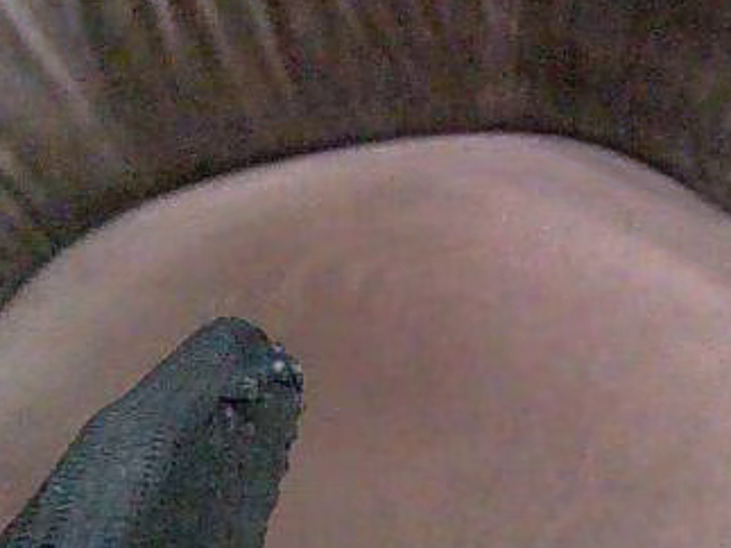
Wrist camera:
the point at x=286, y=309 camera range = 60.7cm
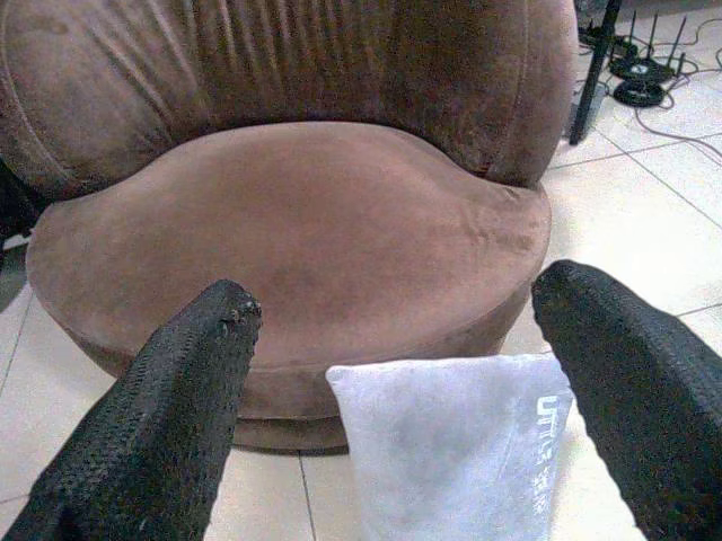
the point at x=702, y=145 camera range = 137.4cm
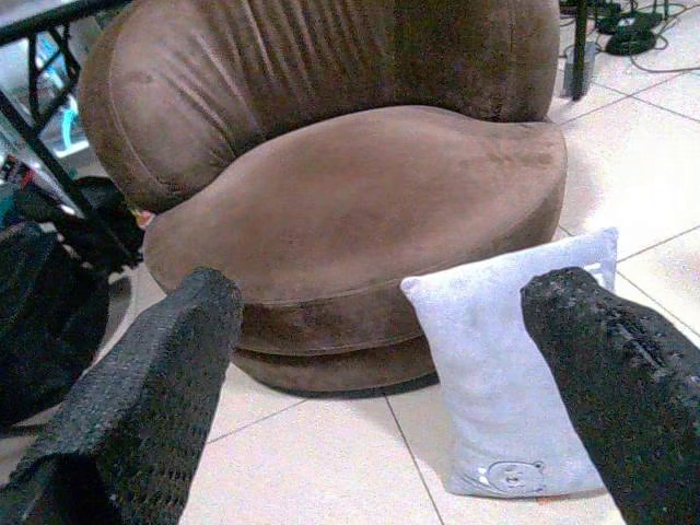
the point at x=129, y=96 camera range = 80.1cm
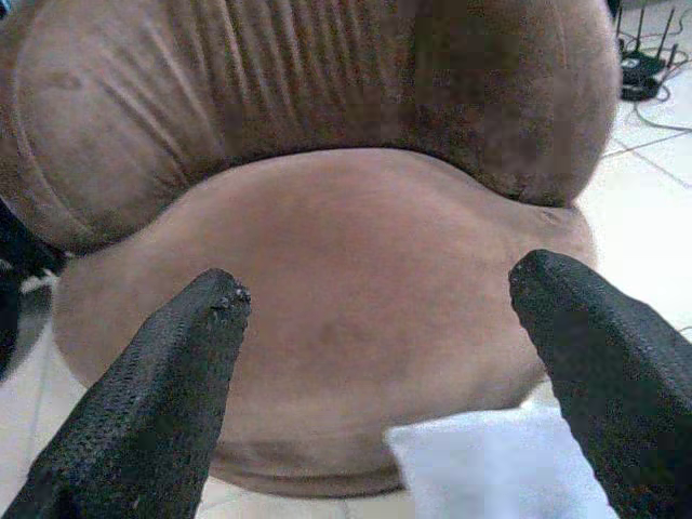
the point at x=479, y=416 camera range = 47.2cm
